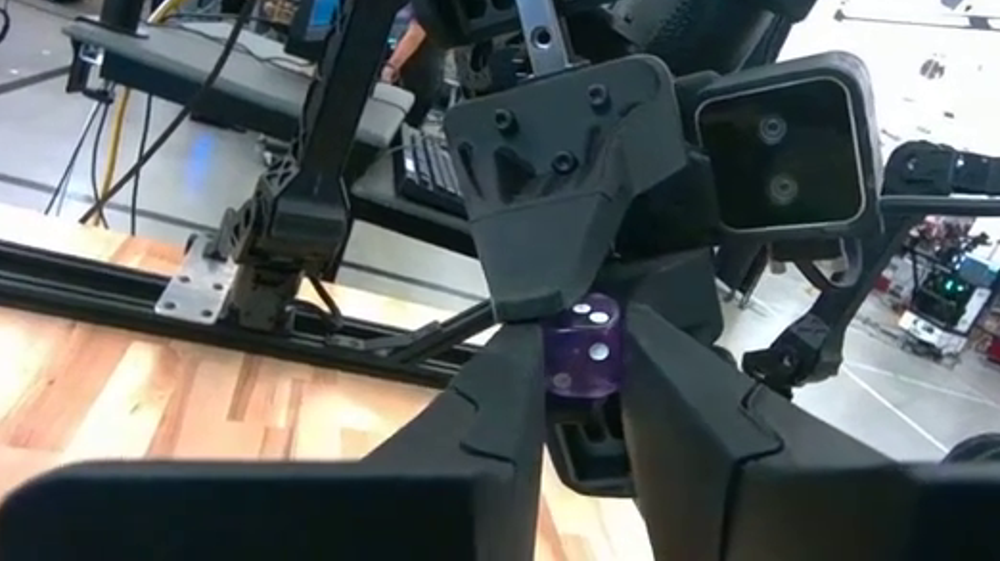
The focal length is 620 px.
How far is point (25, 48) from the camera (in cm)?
399.5
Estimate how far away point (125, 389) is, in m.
0.459
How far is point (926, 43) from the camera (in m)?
4.220
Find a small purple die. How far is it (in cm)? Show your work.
Position in the image: (583, 347)
Edge pixels: (583, 299), (583, 399)
Apparent span = 399 - 299 = 100 px
Real span ≈ 1.7 cm
Depth = focal length · real span / apparent span = 620 · 1.7 / 100 = 10.5 cm
